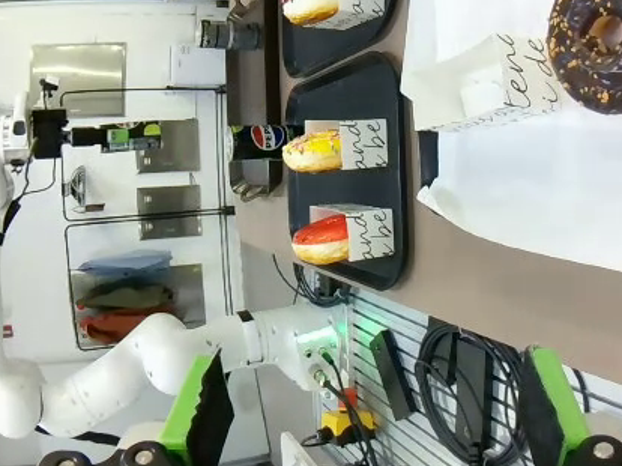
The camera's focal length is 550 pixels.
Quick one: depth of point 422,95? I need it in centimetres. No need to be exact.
About 41 centimetres.
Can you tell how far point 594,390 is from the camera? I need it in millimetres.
About 432 millimetres.
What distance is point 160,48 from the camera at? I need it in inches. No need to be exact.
About 140 inches.
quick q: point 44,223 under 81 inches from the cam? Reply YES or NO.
NO.
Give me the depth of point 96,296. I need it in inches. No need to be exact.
About 144 inches.
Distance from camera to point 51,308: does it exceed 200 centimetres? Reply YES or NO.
YES.
